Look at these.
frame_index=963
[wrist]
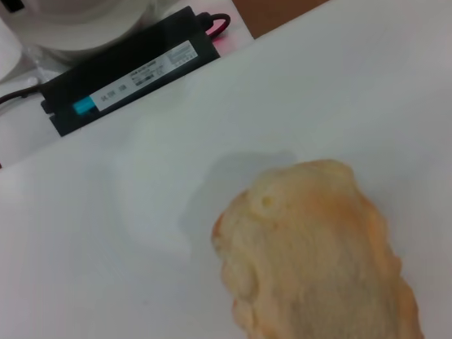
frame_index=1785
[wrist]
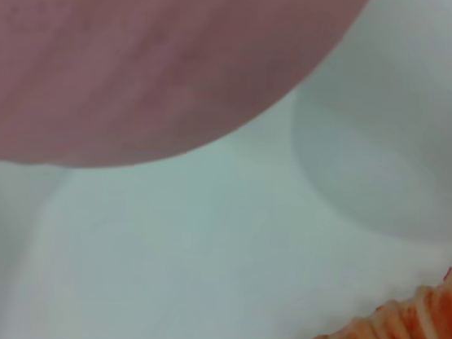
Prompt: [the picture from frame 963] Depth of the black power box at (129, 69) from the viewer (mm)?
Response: 633mm

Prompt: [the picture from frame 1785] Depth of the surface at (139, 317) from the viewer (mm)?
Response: 256mm

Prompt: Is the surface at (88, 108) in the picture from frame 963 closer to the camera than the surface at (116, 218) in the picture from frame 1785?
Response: nope

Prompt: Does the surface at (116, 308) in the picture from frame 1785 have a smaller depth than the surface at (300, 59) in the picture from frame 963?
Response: nope

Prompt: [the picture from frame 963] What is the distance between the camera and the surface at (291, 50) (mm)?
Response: 212mm

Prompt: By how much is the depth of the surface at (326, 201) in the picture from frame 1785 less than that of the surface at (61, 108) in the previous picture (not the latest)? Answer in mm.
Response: 397mm

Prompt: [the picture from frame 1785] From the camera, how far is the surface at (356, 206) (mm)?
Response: 224mm

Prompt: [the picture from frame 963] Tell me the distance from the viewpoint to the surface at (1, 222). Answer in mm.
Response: 192mm

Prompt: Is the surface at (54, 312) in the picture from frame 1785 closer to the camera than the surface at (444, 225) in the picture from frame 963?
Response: nope

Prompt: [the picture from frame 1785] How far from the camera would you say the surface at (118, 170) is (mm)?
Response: 305mm

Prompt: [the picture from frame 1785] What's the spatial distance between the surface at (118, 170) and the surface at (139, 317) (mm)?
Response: 92mm

